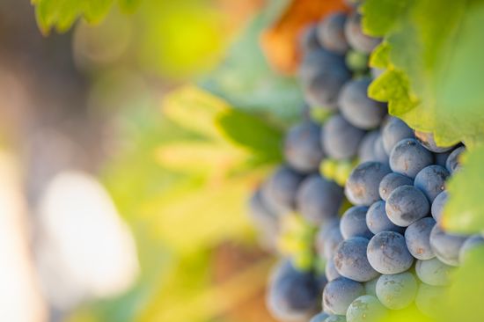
Q1. Width of the purple grape at pixel column 407, row 206 please. A rough figure will do.
A1. Approximately 11 mm

Q2. Which of these is closer to the viewer: the purple grape at pixel column 407, row 206 or the blue-purple grape at pixel column 292, row 295?
A2. The purple grape

Q3. Based on this photo, what's the distance between the blue-purple grape at pixel column 292, row 295 and the purple grape at pixel column 407, row 206? A rough figure will do.
A3. Approximately 79 mm

